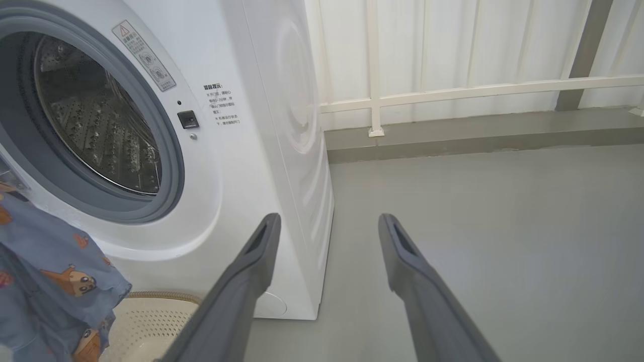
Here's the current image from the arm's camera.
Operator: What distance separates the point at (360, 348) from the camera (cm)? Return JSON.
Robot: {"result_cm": 46.8}
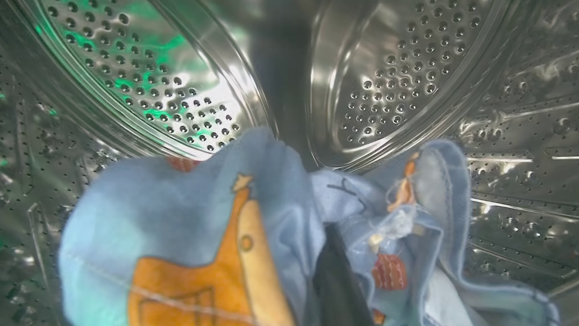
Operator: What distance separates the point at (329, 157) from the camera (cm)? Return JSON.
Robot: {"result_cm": 35.8}
